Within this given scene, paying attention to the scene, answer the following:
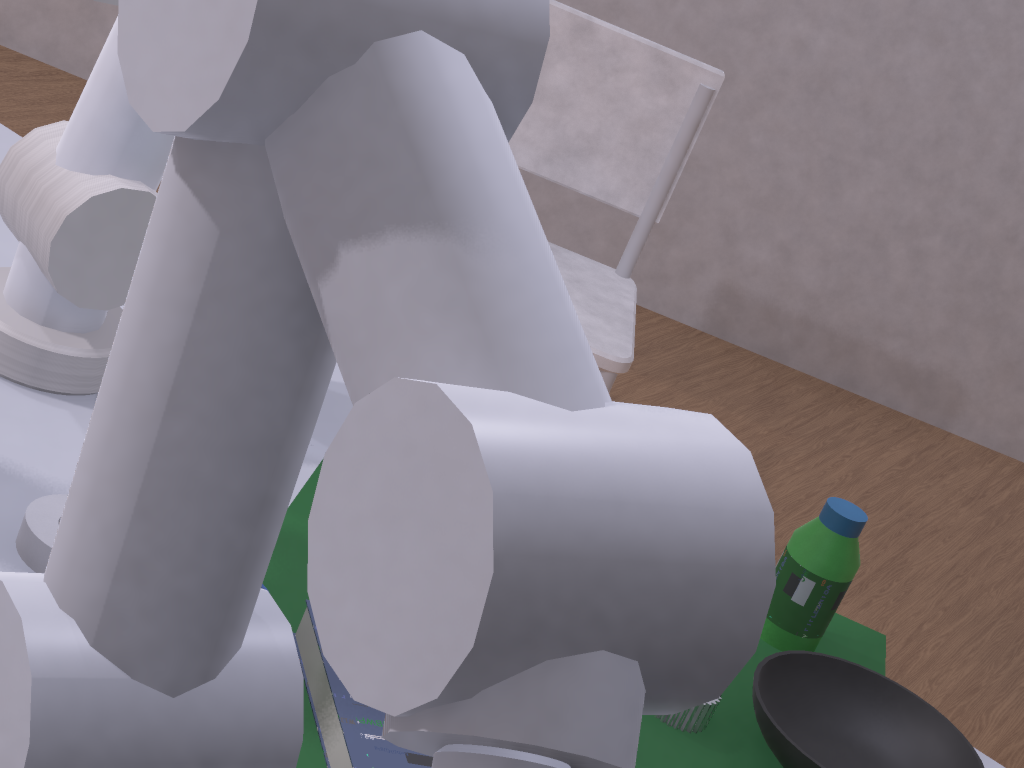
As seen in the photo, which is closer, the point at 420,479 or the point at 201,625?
the point at 420,479

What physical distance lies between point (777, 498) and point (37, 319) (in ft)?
9.821

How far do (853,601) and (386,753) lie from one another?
9.546ft

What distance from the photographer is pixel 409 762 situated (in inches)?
41.79

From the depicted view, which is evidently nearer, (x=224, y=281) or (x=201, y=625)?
(x=224, y=281)

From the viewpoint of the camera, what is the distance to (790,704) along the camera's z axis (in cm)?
130.3

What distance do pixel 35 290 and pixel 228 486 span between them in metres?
0.581

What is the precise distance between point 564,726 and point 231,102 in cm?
23.6

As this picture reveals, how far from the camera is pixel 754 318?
4886 millimetres

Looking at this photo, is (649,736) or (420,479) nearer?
(420,479)

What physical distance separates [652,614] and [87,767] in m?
0.248

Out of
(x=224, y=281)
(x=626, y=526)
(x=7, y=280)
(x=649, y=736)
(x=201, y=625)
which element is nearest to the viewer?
(x=626, y=526)

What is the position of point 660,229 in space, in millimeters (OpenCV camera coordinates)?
(348, -362, 4820)

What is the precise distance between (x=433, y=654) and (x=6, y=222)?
2.558ft

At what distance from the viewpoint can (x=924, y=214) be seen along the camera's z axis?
15.621ft

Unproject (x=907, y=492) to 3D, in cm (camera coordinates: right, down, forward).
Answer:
(86.3, 23.7, 449.1)

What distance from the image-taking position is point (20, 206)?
129.6 centimetres

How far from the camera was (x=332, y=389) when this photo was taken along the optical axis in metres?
1.488

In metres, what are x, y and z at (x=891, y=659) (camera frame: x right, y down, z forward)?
(0.685, 0.498, 3.716)

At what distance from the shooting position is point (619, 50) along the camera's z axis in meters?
3.402

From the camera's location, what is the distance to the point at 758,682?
126.7 cm

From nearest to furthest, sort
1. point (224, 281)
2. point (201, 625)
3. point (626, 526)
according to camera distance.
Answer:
1. point (626, 526)
2. point (224, 281)
3. point (201, 625)

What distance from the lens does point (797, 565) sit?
54.29 inches
